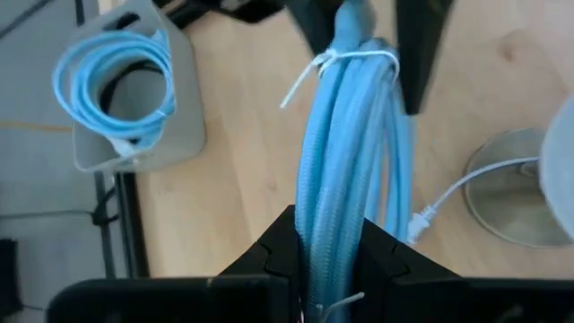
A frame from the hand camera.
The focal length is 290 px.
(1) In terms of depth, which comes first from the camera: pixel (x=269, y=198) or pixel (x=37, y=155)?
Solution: pixel (x=269, y=198)
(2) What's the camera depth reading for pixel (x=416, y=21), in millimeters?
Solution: 101
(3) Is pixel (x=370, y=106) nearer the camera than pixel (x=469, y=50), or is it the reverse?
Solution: pixel (x=370, y=106)
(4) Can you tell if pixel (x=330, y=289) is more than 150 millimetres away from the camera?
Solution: No.
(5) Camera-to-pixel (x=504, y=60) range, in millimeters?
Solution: 261
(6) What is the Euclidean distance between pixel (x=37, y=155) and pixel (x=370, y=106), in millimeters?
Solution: 2175
